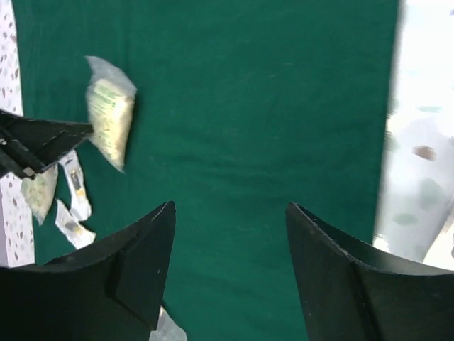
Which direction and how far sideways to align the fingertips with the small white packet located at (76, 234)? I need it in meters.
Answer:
0.248 metres left
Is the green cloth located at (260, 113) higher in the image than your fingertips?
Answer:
yes
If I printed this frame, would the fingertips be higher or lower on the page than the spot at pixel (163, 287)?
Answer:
higher
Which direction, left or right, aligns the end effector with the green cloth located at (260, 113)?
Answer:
right
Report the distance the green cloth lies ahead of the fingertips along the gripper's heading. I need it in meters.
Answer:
0.120 metres
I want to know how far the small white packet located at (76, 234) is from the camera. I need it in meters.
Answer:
0.441 metres
